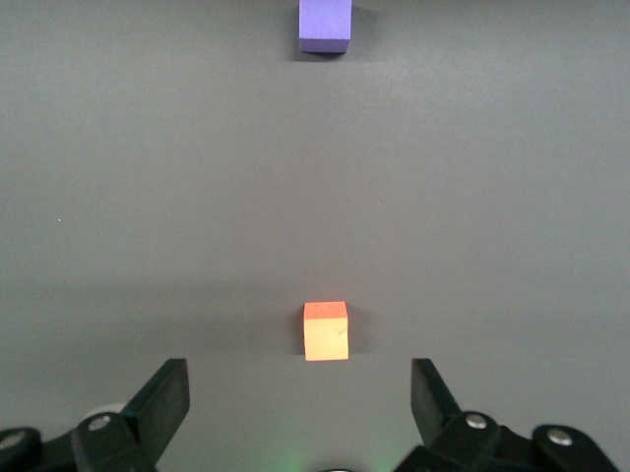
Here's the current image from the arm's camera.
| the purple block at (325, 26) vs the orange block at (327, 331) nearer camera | The purple block |
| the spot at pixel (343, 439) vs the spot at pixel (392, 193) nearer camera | The spot at pixel (392, 193) |
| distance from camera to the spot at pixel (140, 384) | 60.8 cm |
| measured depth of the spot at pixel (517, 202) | 54.9 cm |
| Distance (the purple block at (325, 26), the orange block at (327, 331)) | 39.0 cm |
